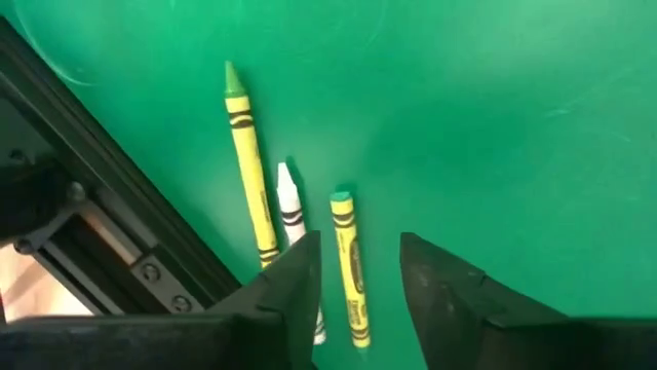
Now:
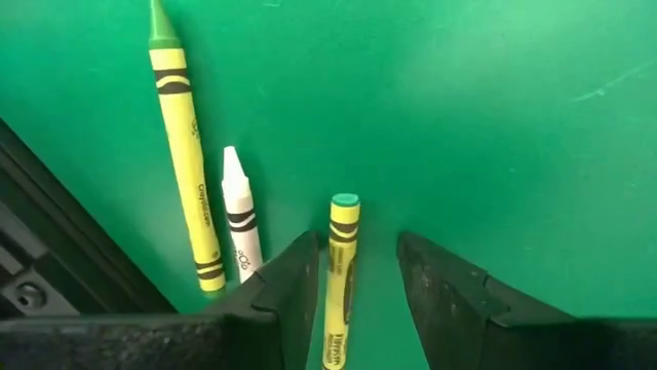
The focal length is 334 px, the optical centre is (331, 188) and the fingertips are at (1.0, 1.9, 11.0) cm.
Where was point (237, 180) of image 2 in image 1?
[288, 187]
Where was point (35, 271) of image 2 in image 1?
[152, 255]
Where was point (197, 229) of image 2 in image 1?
[260, 225]
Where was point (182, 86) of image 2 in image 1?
[247, 122]
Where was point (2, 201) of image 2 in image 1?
[128, 206]
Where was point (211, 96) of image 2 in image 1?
[268, 126]
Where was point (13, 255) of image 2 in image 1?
[137, 245]
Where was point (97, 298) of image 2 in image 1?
[191, 276]
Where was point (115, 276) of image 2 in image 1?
[201, 260]
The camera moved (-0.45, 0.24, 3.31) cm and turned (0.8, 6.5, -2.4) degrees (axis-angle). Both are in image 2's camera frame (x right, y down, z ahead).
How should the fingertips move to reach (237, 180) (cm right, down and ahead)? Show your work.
Match in image 1: (288, 187)
Lens distortion: small
With the camera's turn undone = (288, 187) rotated by (-0.8, -6.5, 2.4) degrees = (249, 189)
Parallax in x = 249 - 237 = 12 px
Pixels from centre = 249 - 331 = -82 px
Depth = (focal length * move right - pixels from centre * move ahead) / parallax = (334 * (-0.45) - (-82) * 3.31) / 12 = (-150.3 - (-271.42)) / 12 = 121.12 / 12 = 10.1 cm
Right of the camera = (x - centre x) * depth / focal length = (237 - 331) * 10.1 / 334 = -2.8 cm
Down from the camera = (y - centre y) * depth / focal length = (180 - 188) * 10.1 / 334 = -0.2 cm
Offset = (right, down, depth) - fingertips = (-2.8, -0.2, 10.1) - (1.0, 1.9, 11.0) = (-3.8, -2.1, -0.9) cm
Between the fingers? no
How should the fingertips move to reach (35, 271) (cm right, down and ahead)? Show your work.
Match in image 1: (152, 255)
Lens distortion: small
With the camera's turn undone = (152, 255) rotated by (-0.8, -6.5, 2.4) degrees = (96, 256)
Parallax in x = 96 - 35 = 61 px
Pixels from centre = 96 - 331 = -235 px
Depth = (focal length * move right - pixels from centre * move ahead) / parallax = (334 * (-0.45) - (-235) * 3.31) / 61 = (-150.3 - (-777.85)) / 61 = 627.55 / 61 = 10.3 cm
Right of the camera ~ -9.3 cm
Down from the camera ~ 2.6 cm
Offset = (right, down, depth) - fingertips = (-9.3, 2.6, 10.3) - (1.0, 1.9, 11.0) = (-10.3, 0.7, -0.7) cm
Between the fingers? no
